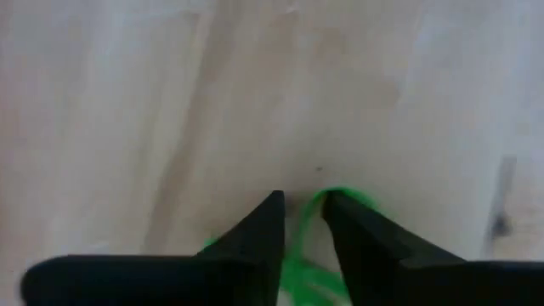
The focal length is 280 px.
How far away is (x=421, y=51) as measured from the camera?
10.6 centimetres

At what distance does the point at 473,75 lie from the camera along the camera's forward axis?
0.104m

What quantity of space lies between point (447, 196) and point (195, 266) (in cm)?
10.3

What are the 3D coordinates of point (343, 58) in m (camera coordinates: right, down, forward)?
(0.027, -0.038, 0.108)

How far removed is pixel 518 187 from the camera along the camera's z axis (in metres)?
0.102

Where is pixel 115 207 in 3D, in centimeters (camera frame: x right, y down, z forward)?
(-6.7, 2.2, 11.4)

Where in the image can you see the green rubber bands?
(297, 276)

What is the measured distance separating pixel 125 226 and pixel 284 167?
7.1cm

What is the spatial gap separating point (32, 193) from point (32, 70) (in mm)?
53

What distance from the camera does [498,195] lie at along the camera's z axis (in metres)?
0.103

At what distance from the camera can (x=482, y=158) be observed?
103 mm

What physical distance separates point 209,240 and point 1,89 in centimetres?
11.2

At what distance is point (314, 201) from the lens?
0.108 m

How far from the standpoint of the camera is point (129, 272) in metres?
0.034

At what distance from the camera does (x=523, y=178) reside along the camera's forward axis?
0.335 ft
